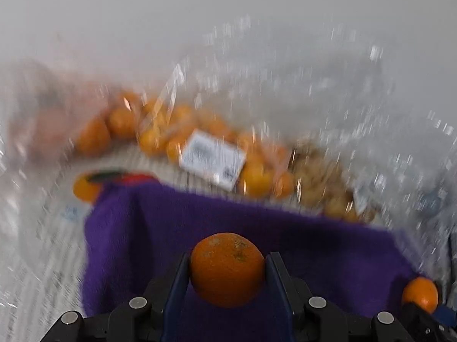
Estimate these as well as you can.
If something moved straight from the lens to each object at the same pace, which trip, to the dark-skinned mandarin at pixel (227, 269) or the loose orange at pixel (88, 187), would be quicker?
The dark-skinned mandarin.

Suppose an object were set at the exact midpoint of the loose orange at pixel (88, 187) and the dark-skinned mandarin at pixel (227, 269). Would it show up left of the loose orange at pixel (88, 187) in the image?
No.

